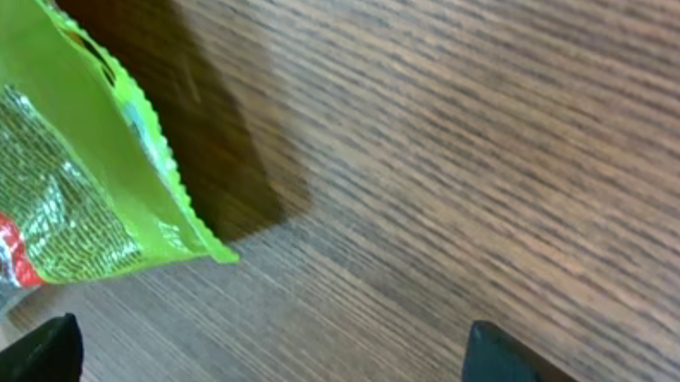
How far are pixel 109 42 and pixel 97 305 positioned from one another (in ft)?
0.32

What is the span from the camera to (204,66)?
0.456ft

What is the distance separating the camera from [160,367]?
189mm

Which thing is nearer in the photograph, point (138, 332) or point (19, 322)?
point (138, 332)

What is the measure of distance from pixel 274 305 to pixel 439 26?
8.6 centimetres

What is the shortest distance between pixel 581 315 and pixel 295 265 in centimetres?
6.6

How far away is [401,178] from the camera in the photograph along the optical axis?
125 mm

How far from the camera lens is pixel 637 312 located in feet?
0.37

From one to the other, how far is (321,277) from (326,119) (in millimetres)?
42

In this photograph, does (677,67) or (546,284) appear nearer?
(677,67)

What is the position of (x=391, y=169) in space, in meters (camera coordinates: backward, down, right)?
(-0.126, -0.005, 0.011)

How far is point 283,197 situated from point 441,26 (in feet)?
0.19

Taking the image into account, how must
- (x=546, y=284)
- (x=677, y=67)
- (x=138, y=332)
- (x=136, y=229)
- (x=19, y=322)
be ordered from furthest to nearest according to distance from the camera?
1. (x=19, y=322)
2. (x=138, y=332)
3. (x=136, y=229)
4. (x=546, y=284)
5. (x=677, y=67)

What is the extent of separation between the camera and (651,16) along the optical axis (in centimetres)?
9.5

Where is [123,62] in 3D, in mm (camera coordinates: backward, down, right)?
(-152, -37, -62)

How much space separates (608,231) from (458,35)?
4.6 centimetres

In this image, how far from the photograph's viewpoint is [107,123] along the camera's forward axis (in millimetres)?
133

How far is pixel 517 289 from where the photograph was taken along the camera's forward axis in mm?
122

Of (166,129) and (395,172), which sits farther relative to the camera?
(166,129)

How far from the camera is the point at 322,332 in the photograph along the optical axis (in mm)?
150

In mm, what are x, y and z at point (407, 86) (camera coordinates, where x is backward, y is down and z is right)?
(-118, -22, 14)

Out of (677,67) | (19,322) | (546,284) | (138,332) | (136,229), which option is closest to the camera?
(677,67)

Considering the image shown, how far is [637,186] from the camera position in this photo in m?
0.10
